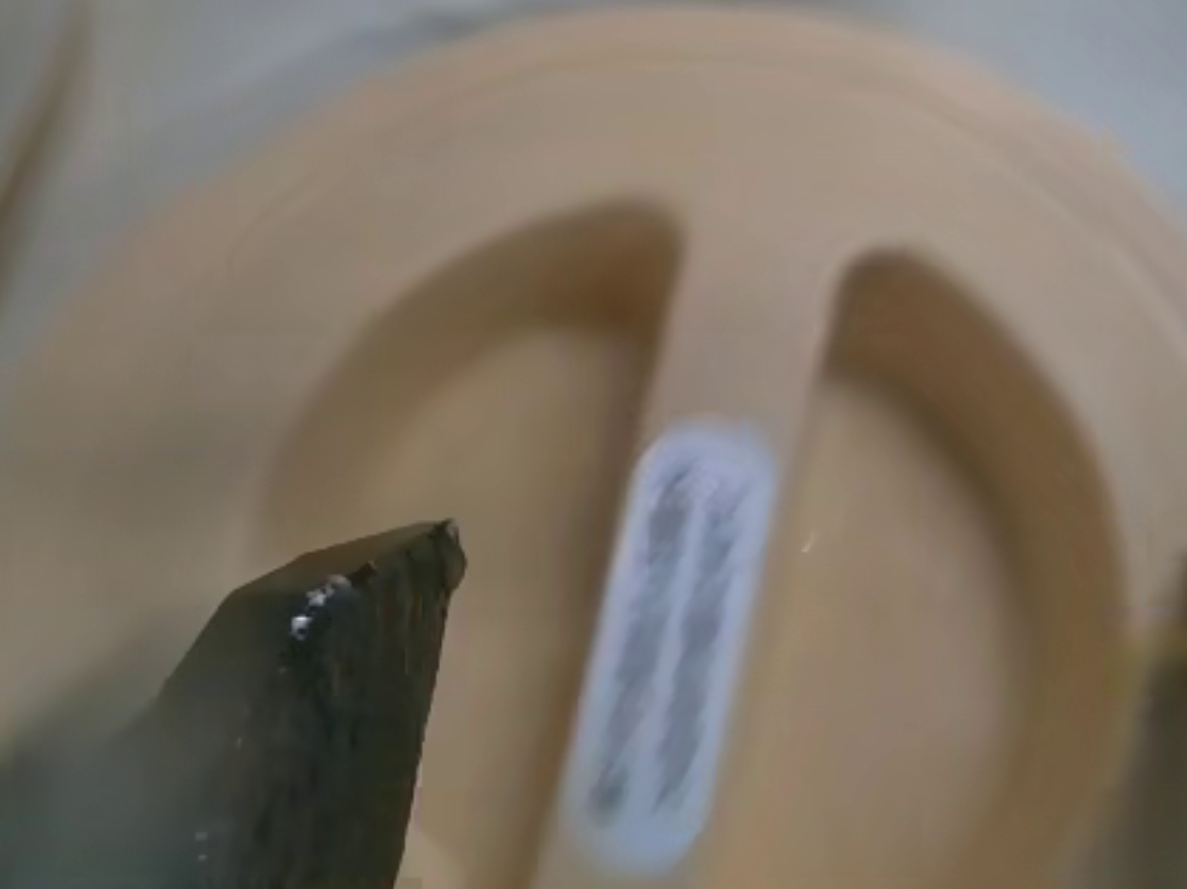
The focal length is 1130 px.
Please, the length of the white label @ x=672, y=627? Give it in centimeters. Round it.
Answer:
Approximately 4 centimeters
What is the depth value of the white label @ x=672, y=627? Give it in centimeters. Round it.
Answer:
Approximately 9 centimeters
